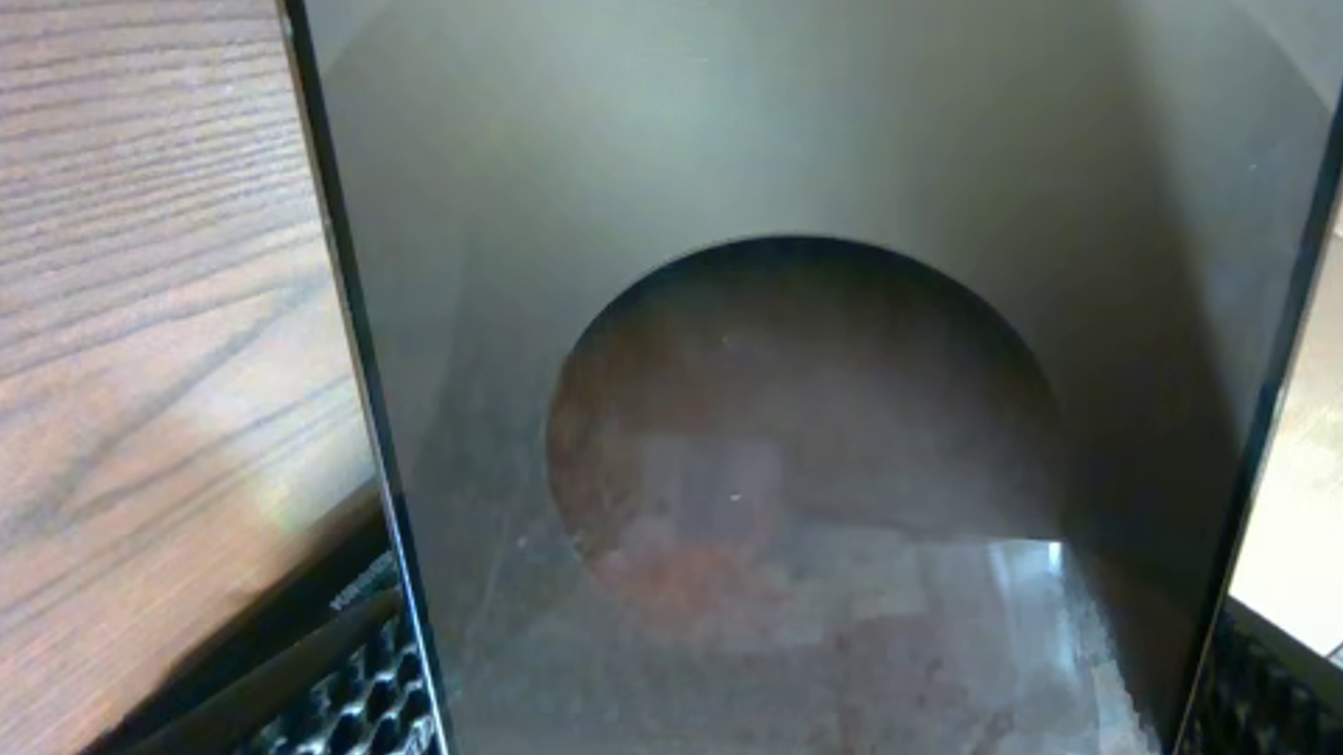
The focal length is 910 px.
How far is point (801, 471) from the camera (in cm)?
8.0
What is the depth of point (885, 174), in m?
0.068
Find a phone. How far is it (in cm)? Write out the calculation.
Pixel: (832, 121)
Opposite edges: (349, 320), (1297, 330)
Size in pixels = √((1297 − 349)² + (330 − 320)²) = 948 px
Real size ≈ 7.5 cm
Depth = focal length × real size ÷ size in pixels = 910 × 7.5 ÷ 948 = 7.2 cm
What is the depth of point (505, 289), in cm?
7.2
